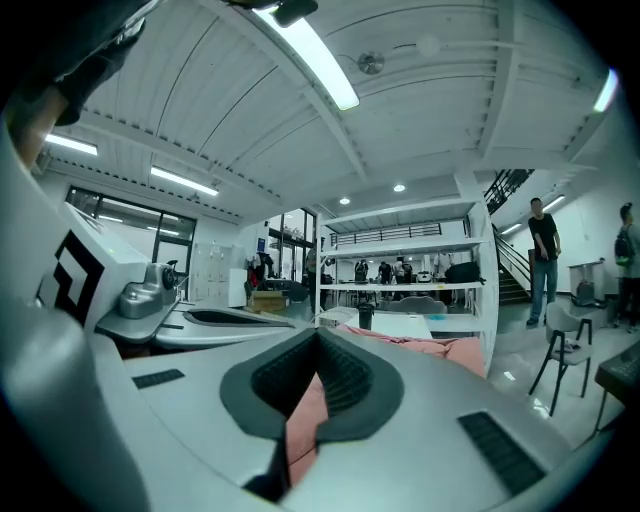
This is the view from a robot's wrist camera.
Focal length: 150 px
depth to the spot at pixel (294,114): 139 cm.
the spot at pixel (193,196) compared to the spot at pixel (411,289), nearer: The spot at pixel (411,289).
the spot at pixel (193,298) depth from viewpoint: 285 cm.
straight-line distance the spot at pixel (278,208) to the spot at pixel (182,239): 271 cm.
